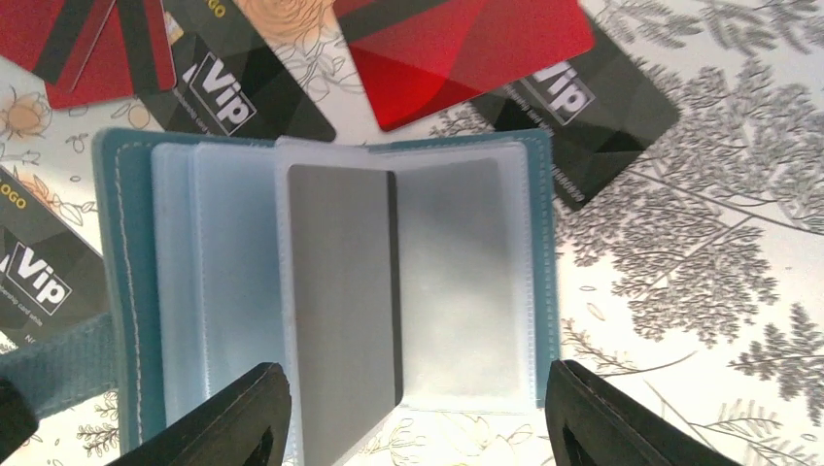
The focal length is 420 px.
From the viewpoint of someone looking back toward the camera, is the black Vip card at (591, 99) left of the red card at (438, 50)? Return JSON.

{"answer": "yes"}

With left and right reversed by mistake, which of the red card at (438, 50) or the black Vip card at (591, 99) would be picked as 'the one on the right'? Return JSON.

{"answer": "the red card"}

